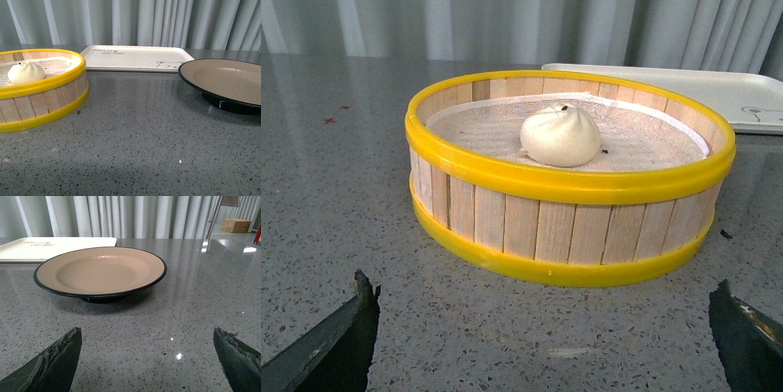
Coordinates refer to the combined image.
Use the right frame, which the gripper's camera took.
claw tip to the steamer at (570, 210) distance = 96 millimetres.
